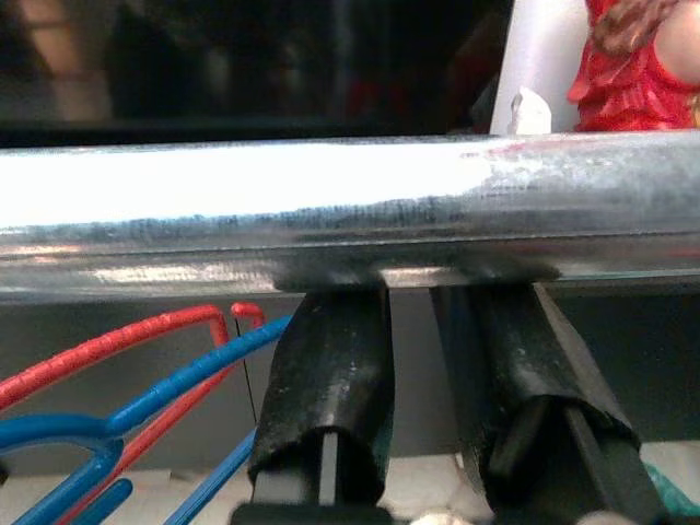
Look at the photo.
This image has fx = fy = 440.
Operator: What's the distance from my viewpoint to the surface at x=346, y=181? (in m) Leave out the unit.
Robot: 0.07
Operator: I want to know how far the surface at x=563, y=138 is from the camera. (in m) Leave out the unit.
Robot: 0.08
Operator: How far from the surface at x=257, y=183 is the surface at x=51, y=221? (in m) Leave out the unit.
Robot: 0.03
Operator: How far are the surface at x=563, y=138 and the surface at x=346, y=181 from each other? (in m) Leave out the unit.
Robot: 0.04
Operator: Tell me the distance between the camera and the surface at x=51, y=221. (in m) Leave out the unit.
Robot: 0.07
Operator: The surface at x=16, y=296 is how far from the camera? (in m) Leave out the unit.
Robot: 0.08
